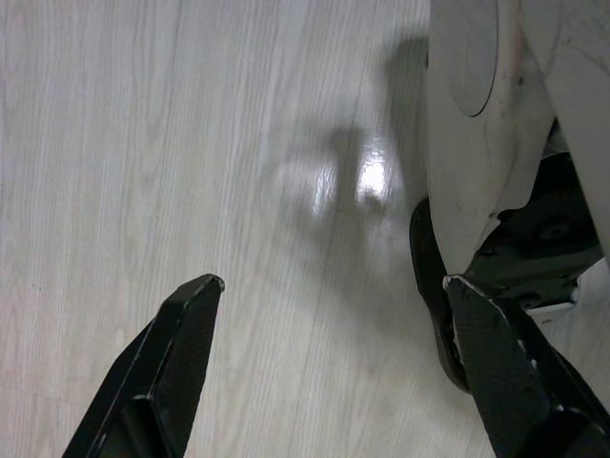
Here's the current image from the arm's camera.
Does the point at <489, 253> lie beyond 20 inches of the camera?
No.
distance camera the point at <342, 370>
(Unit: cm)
It's 40.5 centimeters away.
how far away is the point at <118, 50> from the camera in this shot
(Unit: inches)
Maybe 15.3 inches.
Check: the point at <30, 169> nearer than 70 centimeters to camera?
Yes.
